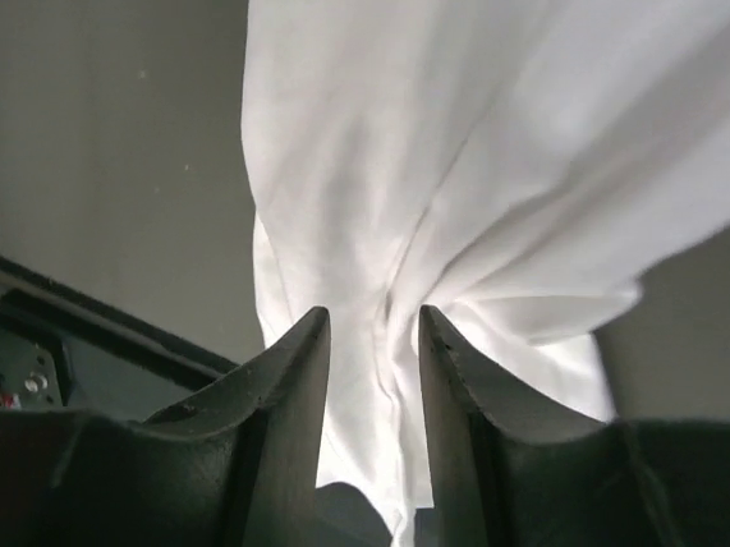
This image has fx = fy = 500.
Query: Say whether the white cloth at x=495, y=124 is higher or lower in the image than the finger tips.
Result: In the image, the white cloth at x=495, y=124 appears higher than the finger tips.
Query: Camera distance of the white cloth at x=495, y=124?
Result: The camera is 6.4 in from the white cloth.
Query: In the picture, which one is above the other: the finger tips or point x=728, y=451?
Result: In the picture, the finger tips are above point x=728, y=451.
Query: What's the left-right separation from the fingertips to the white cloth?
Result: That's 1.5 in right.
